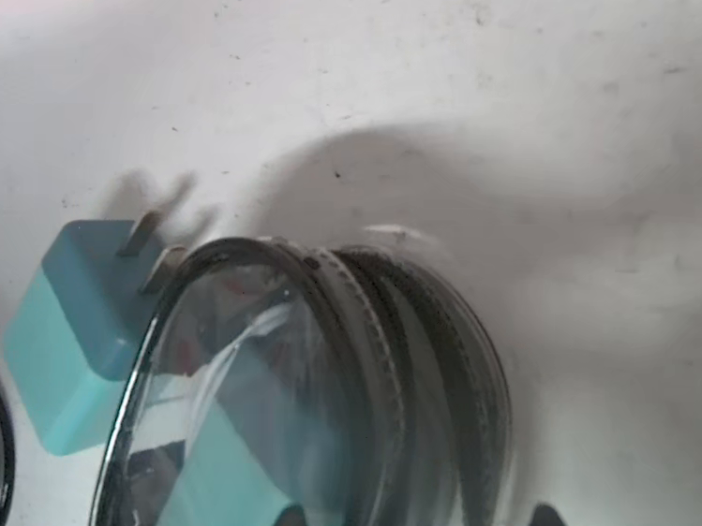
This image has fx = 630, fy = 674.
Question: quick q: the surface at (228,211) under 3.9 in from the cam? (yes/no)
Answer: No.

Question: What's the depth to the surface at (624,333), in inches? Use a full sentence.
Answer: The surface at (624,333) has a depth from the camera of 4.7 in.

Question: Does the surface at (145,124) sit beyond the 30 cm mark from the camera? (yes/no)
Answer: No.

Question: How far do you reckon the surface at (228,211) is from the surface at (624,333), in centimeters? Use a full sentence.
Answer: The surface at (228,211) and the surface at (624,333) sit about 10.7 cm from each other.

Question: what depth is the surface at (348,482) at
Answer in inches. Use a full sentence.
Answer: The camera sees the surface at (348,482) at a depth of 4.0 in.

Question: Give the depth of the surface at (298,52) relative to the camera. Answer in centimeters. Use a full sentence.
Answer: The distance between the lens and the surface at (298,52) is 16.2 cm.

